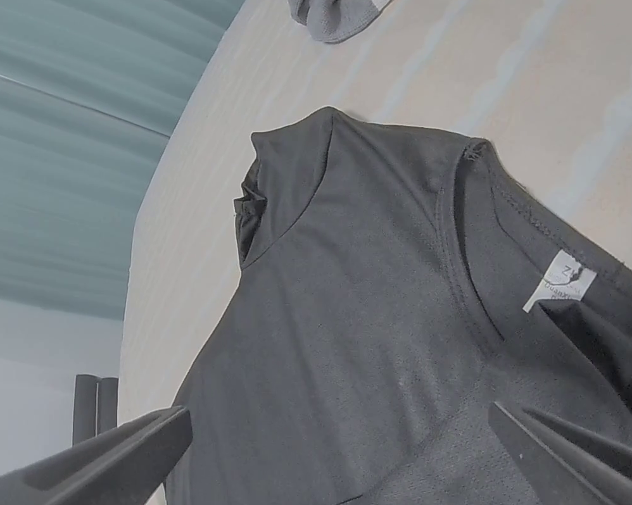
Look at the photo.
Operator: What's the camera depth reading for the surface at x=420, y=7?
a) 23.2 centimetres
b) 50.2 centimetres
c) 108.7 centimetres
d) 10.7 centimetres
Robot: a) 23.2 centimetres
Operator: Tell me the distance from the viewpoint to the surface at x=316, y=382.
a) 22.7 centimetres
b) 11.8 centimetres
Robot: a) 22.7 centimetres
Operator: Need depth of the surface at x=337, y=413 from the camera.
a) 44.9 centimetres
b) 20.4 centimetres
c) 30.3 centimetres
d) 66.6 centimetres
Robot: b) 20.4 centimetres
